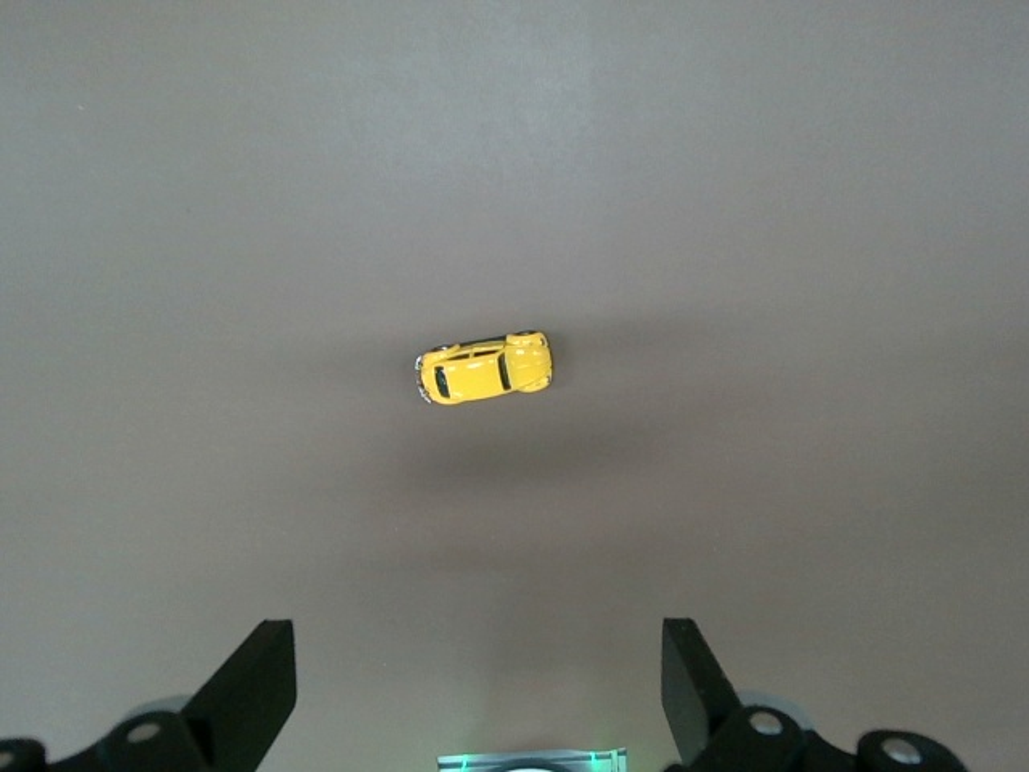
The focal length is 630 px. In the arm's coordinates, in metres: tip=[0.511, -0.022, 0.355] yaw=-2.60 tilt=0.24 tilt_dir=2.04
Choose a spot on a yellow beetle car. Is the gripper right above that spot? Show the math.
Yellow beetle car: at (484, 369)
Where the gripper would land: (513, 324)
Offset right in the picture ~ -0.022 m
Offset up in the picture ~ -0.027 m
Picture right, in the arm's axes = (cos(yaw), sin(yaw)) = (cos(-2.60), sin(-2.60)) = (-0.857, -0.516)
Picture up, in the arm's axes = (-sin(yaw), cos(yaw)) = (0.516, -0.857)
Move = offset right * picture right + offset up * picture up = -0.022 * (-0.857, -0.516) + (-0.027) * (0.516, -0.857) = (0.005, 0.034) m
Goal = tip + move = (0.511, -0.022) + (0.005, 0.034) = (0.516, 0.012) m
Length of the move = sqrt(0.005**2 + 0.034**2) = 0.034 m
Lined up (within 0.02 m)? 0.034 >= 0.02, so no
